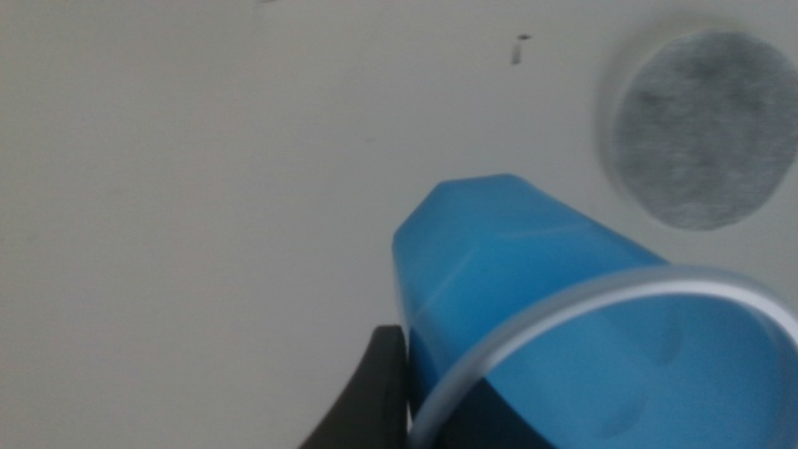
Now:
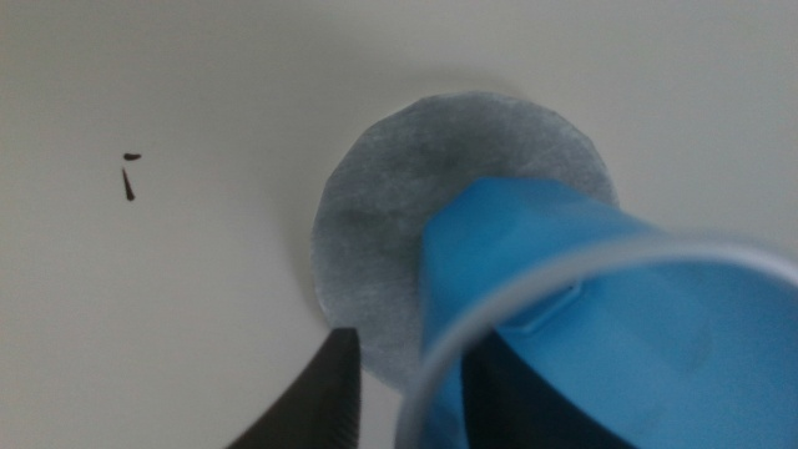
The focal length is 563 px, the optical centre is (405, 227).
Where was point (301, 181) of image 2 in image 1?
[611, 70]
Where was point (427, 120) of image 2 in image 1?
[700, 45]
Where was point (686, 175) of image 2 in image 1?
out of view
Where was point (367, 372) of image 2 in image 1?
[628, 198]
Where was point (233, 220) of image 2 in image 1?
[565, 87]
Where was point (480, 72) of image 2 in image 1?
[733, 24]
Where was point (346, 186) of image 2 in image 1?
[645, 75]
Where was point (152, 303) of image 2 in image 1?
[506, 129]
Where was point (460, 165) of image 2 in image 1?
[716, 77]
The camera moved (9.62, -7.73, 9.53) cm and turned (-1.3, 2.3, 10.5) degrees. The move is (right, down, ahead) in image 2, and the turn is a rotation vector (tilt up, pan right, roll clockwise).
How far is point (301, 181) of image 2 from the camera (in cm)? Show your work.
In image 1: (611, 70)
Lens distortion: small
Without the rotation = (611, 70) rotated by (1.3, -2.3, -10.5) degrees = (554, 26)
Shift in x = 554 - 301 = 253 px
Pixels from centre = 554 - 405 = 149 px
Depth = (focal length × move right - pixels from centre × move ahead) / shift = (563 × 9.62 - 149 × 9.53) / 253 = (5416.06 - 1419.97) / 253 = 3996.09 / 253 = 15.8 cm
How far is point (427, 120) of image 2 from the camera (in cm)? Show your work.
In image 1: (700, 45)
Lens distortion: small
Without the rotation = (700, 45) rotated by (1.3, -2.3, -10.5) degrees = (636, -14)
Shift in x = 636 - 427 = 209 px
Pixels from centre = 636 - 405 = 231 px
Depth = (focal length × move right - pixels from centre × move ahead) / shift = (563 × 9.62 - 231 × 9.53) / 209 = (5416.06 - 2201.43) / 209 = 3214.63 / 209 = 15.4 cm
